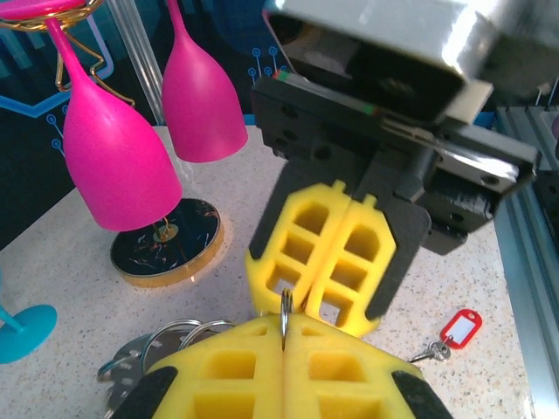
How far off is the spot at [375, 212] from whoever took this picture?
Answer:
Around 11 centimetres
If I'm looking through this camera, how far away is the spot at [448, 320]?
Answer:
Around 33 centimetres
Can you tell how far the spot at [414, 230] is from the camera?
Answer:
Around 11 centimetres
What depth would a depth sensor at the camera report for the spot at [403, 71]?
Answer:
Around 8 centimetres
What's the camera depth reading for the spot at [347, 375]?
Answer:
Around 7 centimetres
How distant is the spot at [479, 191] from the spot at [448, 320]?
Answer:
Around 25 centimetres
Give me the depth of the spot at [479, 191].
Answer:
Around 13 centimetres
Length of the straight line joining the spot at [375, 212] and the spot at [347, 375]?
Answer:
Around 5 centimetres
